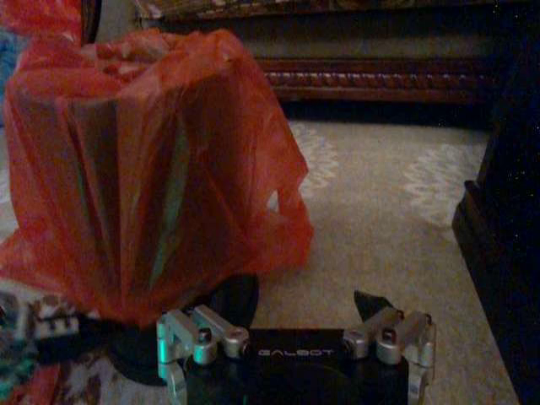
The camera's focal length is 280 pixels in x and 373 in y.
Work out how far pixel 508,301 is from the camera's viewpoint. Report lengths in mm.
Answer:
339 mm
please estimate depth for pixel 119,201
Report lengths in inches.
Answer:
9.6 in
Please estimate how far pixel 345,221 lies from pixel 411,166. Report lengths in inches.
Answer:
10.2 in
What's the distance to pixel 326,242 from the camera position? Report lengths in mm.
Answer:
508 mm
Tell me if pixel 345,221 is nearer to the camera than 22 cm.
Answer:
No
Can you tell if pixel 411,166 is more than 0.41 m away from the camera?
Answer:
Yes
